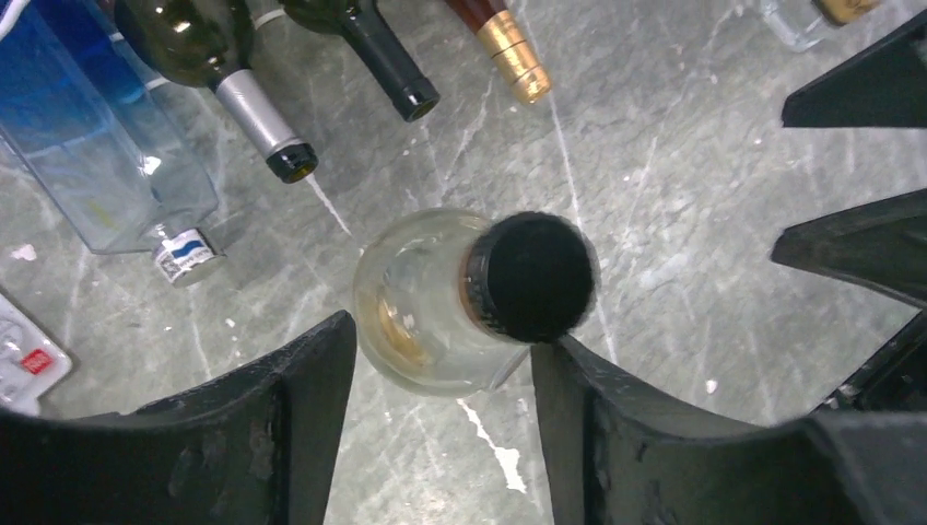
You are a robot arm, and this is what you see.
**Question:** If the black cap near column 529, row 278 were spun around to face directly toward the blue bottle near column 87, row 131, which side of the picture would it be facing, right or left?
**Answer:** left

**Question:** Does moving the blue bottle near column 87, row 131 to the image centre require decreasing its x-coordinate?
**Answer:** no

